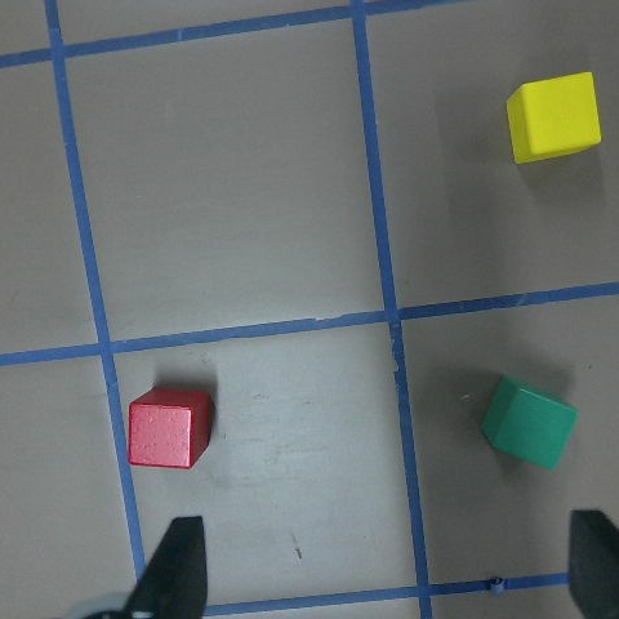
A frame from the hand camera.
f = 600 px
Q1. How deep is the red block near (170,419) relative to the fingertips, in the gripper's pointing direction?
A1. I'd say 0.287 m.

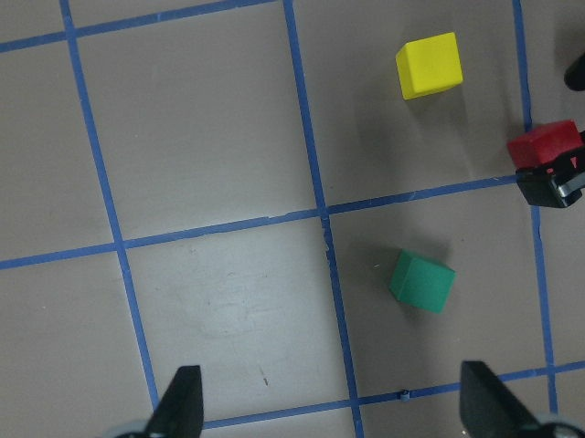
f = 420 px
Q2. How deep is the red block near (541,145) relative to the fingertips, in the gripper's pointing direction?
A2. I'd say 0.280 m.

